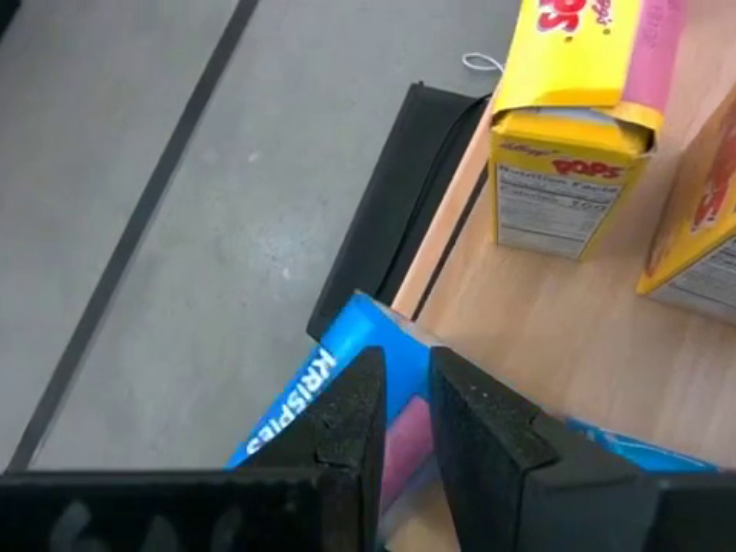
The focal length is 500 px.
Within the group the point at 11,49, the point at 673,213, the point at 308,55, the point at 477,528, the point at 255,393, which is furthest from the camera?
the point at 11,49

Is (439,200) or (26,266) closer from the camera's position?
(439,200)

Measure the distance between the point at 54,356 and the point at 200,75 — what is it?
98.4 cm

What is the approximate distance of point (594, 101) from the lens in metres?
0.118

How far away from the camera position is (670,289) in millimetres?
192

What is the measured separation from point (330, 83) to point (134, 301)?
0.859 m

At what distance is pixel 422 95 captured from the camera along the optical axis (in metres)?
0.777

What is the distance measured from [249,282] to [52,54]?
1.223 metres

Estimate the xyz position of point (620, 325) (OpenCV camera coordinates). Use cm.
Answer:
(11.2, 2.2, 22.1)

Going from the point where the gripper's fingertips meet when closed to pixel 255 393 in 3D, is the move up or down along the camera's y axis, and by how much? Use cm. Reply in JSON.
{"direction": "down", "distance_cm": 28.6}

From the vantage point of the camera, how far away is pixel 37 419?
1.476 meters

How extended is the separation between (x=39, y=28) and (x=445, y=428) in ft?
7.632

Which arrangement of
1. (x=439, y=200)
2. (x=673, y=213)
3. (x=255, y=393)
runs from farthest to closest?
1. (x=255, y=393)
2. (x=439, y=200)
3. (x=673, y=213)

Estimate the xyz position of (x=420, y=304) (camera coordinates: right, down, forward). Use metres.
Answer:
(0.027, 0.015, 0.255)

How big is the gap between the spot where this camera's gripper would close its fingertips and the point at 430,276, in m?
0.153

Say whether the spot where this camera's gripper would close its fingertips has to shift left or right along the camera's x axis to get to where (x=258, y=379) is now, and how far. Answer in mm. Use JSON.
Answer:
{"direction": "left", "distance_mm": 297}

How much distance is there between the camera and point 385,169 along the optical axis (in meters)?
0.772

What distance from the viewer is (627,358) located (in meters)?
0.218

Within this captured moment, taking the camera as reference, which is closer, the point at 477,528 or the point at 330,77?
the point at 477,528

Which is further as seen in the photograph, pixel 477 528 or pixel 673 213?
pixel 673 213

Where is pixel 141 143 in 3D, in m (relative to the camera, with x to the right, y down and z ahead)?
(-0.722, -0.423, 1.569)

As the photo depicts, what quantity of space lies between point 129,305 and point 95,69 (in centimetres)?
86.6

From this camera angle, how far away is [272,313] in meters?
1.324

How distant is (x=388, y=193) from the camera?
0.762m

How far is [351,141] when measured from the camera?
136.5 centimetres

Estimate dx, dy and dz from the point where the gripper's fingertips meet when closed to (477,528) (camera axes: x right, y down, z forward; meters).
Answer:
(0.008, 0.018, -0.035)

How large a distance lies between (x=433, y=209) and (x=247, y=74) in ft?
3.413
